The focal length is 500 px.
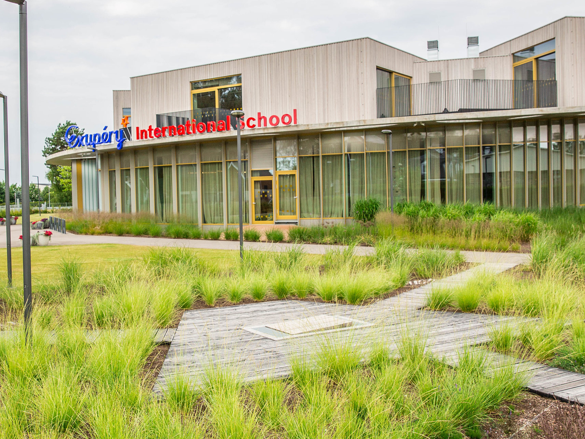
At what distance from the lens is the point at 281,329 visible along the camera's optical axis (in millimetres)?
5562

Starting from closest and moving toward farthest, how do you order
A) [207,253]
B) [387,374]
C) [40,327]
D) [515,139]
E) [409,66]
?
[387,374] → [40,327] → [207,253] → [515,139] → [409,66]

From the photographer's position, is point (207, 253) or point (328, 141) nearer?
point (207, 253)

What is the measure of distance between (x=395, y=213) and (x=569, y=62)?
408 inches

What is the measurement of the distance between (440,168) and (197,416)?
60.6 feet

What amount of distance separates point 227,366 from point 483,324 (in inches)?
123

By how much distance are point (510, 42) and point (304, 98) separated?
412 inches

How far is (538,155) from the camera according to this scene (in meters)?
19.5

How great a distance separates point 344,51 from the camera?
21.8 m

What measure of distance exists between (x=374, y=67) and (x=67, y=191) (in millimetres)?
54075

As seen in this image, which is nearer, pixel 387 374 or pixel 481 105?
pixel 387 374

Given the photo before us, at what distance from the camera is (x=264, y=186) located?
2309 centimetres

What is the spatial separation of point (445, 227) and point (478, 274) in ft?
24.0

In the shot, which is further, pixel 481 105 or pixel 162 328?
pixel 481 105

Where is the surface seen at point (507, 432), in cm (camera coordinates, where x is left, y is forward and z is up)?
(-139, 317, -137)

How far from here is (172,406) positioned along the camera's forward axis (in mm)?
3343

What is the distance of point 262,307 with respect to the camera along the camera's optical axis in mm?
6812

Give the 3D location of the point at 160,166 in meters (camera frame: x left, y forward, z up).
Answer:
(6.66, 25.58, 2.70)

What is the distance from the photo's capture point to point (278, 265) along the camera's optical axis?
30.0ft

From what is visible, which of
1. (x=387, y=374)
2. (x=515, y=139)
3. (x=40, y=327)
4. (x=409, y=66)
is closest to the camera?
(x=387, y=374)

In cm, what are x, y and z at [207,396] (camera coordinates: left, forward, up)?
(59, 353, -123)

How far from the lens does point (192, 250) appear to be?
10493 millimetres

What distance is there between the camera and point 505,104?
21.9 meters
